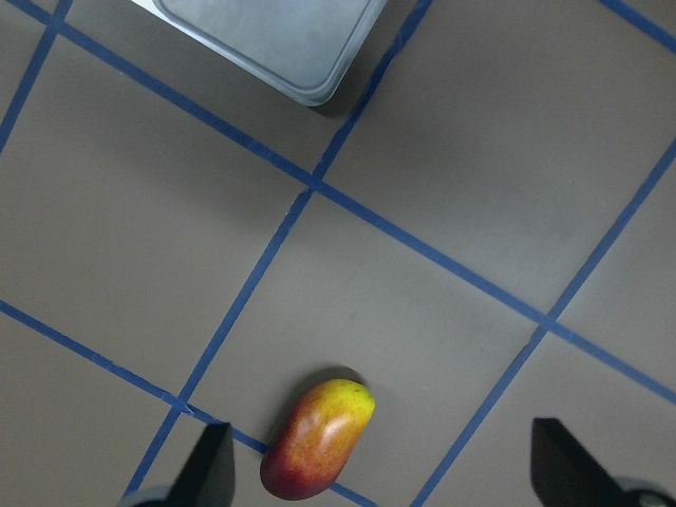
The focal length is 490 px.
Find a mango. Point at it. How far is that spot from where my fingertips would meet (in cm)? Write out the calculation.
Where the fingertips would meet: at (378, 431), depth ≈ 16.0 cm
Mango: at (330, 417), depth ≈ 39.7 cm
Ahead = object depth − fingertip depth = 39.7 − 16.0 = 23.7 cm
Right of the fingertips ≈ -2.1 cm
Down from the fingertips ≈ 7.4 cm
Total distance = √(ahead² + right² + down²) = √(23.7² + (-2.1)² + 7.4²) = 24.9 cm
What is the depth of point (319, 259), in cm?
41.8
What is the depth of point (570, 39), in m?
0.38
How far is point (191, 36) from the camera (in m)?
0.39
